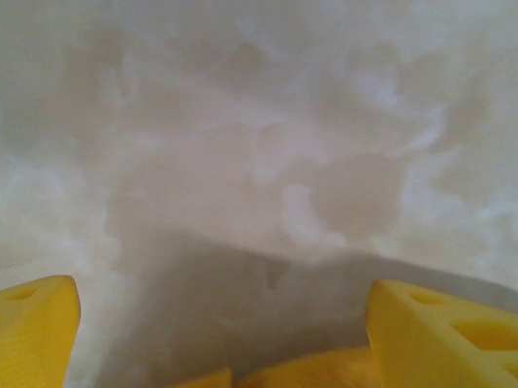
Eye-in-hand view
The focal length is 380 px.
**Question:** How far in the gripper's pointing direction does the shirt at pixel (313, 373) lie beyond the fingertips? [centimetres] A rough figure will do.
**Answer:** 2 centimetres

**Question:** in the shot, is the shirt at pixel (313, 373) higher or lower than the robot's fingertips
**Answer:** Lower

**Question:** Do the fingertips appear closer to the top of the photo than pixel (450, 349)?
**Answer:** Yes

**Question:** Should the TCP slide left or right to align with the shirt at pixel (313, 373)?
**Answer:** Right

